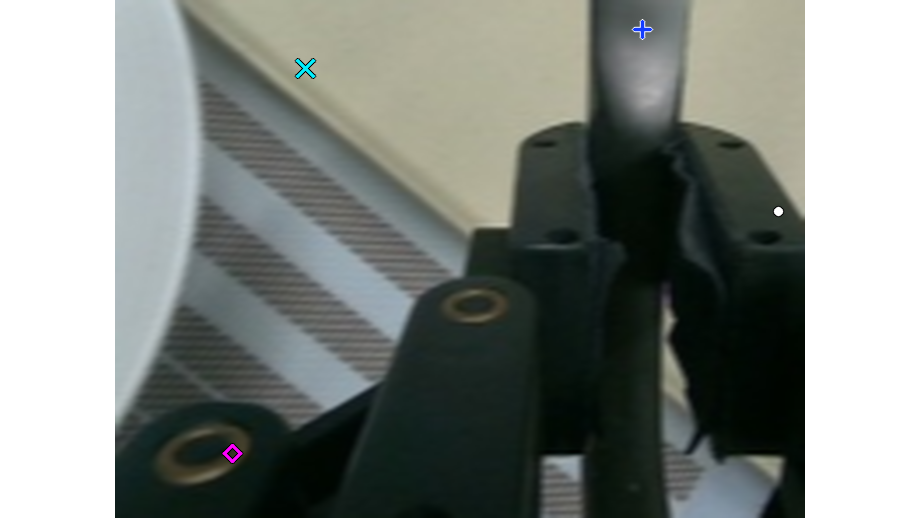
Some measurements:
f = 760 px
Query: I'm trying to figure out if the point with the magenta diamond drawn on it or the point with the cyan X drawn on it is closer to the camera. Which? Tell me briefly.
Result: That's the point with the magenta diamond drawn on it.
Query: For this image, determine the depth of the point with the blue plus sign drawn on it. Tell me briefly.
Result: Its depth is about 0.095 m.
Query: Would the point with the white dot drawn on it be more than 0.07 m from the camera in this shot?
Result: Yes
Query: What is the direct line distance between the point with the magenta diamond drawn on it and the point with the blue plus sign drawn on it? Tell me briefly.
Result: 0.068 m
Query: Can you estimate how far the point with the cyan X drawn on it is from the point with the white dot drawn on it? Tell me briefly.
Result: Best guess: 0.151 m.
